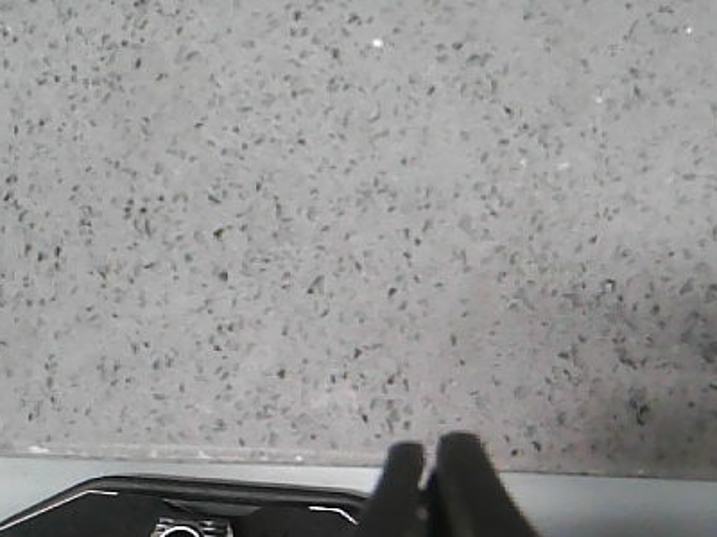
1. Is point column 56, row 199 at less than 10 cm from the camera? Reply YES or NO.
NO
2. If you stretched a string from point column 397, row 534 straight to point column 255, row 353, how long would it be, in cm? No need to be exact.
13
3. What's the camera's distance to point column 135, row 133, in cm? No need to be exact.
23
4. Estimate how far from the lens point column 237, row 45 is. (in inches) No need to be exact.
9
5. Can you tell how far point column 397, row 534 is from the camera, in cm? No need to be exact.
9
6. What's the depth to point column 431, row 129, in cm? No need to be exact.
22
